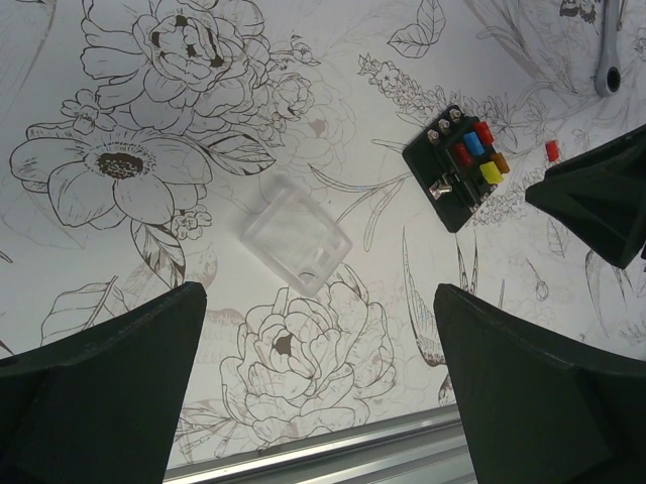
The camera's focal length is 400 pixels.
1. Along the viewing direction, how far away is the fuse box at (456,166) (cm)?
31.0
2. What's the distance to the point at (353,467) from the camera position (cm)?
31.0
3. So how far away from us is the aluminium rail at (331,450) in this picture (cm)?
30.1
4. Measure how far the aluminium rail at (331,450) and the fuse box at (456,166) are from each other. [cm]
24.0
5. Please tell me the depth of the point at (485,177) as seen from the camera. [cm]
32.3
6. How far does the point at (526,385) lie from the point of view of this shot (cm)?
8.3
